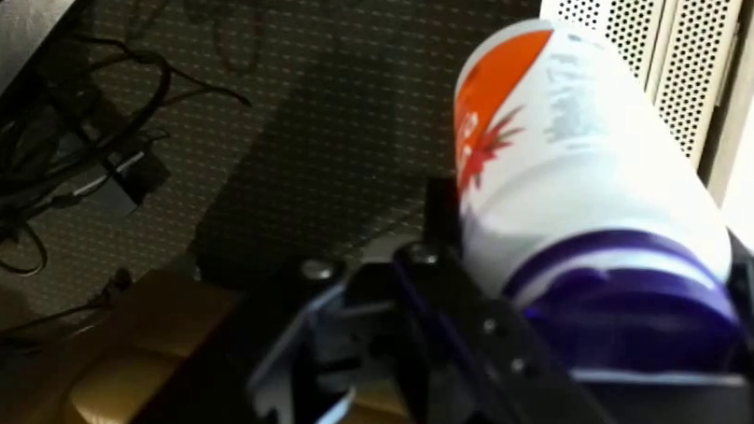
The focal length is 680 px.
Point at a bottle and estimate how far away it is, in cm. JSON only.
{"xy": [597, 243], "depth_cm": 11.8}
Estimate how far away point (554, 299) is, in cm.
11.3
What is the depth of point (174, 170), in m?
1.406
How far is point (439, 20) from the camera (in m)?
1.134
